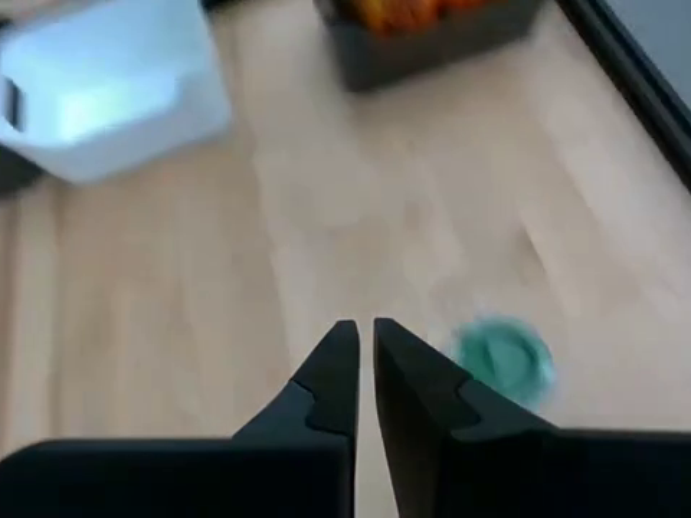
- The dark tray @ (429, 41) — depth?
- 37.9 cm.
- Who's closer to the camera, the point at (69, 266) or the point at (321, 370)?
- The point at (321, 370).
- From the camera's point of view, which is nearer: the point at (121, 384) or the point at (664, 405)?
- The point at (664, 405).
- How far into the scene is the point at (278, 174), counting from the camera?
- 39.9 cm.
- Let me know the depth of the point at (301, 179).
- 39.4 cm.
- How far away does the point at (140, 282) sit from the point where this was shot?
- 37.5 cm.
